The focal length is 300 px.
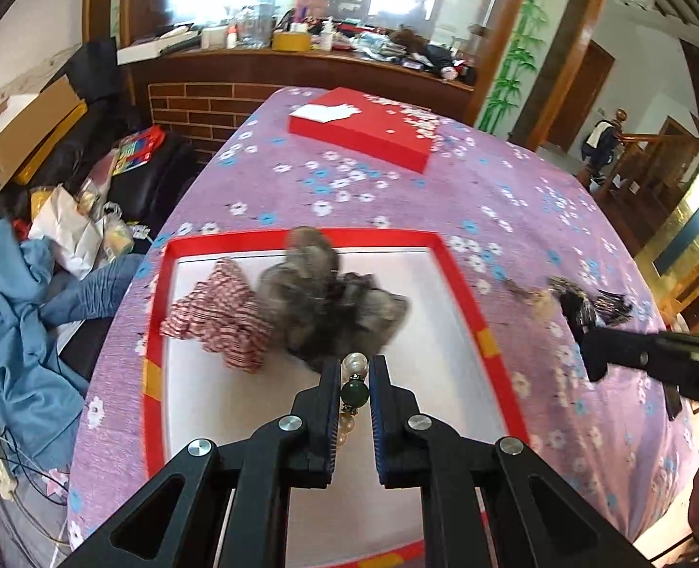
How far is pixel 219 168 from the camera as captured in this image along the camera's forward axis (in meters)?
0.348

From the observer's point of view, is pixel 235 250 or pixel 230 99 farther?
pixel 230 99

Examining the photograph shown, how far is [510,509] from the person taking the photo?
0.046m

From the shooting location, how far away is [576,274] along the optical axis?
0.368 m

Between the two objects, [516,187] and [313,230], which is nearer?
[313,230]

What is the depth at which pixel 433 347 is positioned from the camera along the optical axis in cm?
24.0

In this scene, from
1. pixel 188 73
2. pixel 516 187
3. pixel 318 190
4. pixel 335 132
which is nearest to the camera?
pixel 318 190

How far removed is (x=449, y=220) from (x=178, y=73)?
953 millimetres

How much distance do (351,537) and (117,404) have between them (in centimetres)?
19.5

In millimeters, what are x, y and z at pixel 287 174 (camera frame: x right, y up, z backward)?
(-81, 143, -364)

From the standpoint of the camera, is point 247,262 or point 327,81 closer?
point 247,262

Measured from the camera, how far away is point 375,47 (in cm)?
66.6

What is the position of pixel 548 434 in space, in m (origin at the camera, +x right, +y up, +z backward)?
(0.188, -0.142, -0.207)

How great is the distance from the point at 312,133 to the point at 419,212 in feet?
0.727

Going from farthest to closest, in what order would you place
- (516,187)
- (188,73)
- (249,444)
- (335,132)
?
(188,73)
(516,187)
(335,132)
(249,444)

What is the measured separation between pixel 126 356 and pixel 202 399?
0.267ft

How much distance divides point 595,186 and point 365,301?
3372 millimetres

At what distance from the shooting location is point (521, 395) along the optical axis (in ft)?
0.757

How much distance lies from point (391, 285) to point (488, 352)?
4.23 inches

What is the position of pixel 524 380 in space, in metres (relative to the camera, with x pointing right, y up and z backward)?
(0.169, -0.093, -0.241)

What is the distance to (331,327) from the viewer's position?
183 millimetres

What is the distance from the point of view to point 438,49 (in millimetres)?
664

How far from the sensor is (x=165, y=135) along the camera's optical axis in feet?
2.389
